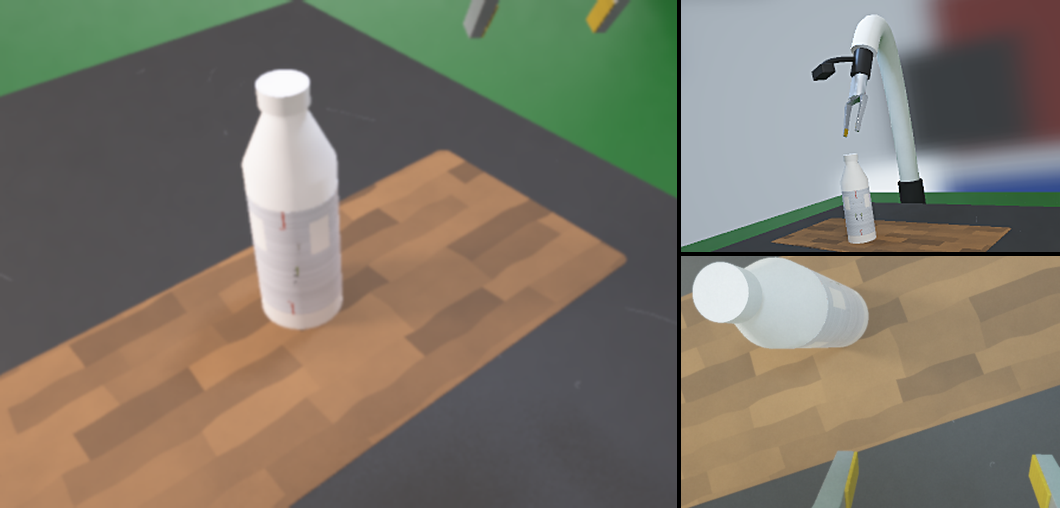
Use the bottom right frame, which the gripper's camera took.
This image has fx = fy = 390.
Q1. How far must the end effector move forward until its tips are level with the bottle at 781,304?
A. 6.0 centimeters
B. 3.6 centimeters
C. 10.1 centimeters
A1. C. 10.1 centimeters

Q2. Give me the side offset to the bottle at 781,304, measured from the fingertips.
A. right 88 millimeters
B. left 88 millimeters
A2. B. left 88 millimeters

